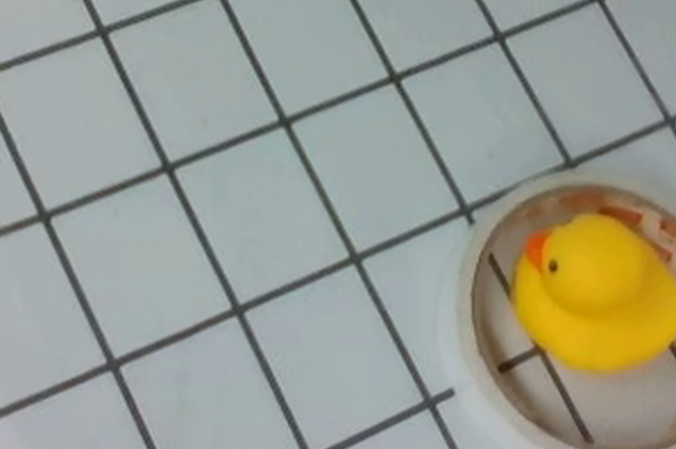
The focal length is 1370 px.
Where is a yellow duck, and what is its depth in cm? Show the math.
Location: (602, 302)
Opposite edges: (548, 230), (641, 361)
Size in the image = √((641 - 548)² + (361 - 230)²) = 161 px
True size ≈ 4.8 cm
Depth = focal length · true size / size in the image = 1370 · 4.8 / 161 = 40.8 cm
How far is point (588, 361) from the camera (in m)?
0.403
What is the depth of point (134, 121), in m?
0.415
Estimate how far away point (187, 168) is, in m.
0.414
